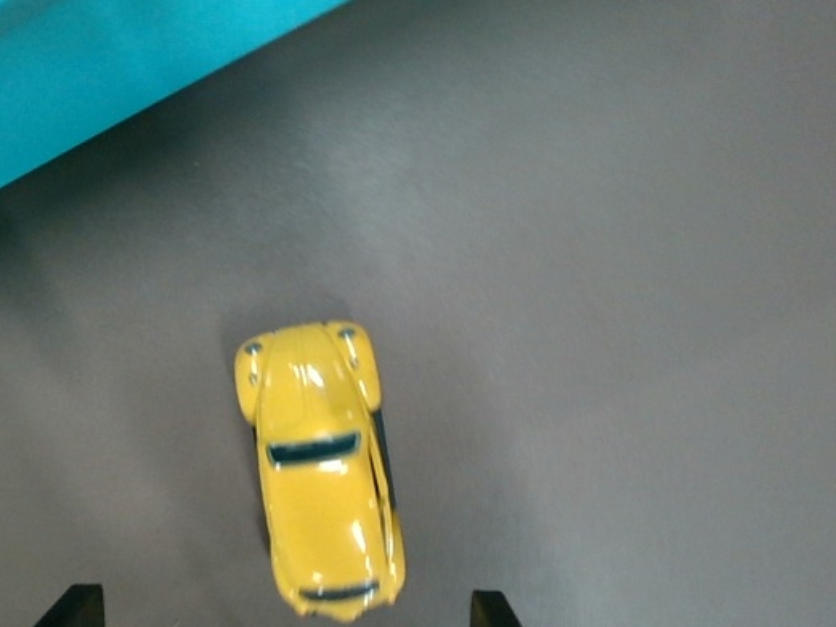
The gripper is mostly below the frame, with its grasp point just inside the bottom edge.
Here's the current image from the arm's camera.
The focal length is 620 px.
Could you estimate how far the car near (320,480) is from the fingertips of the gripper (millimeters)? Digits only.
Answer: 48
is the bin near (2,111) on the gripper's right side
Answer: no
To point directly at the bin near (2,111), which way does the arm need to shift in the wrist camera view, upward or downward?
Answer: up
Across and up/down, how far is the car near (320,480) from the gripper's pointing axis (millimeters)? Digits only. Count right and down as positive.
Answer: [8, -31]
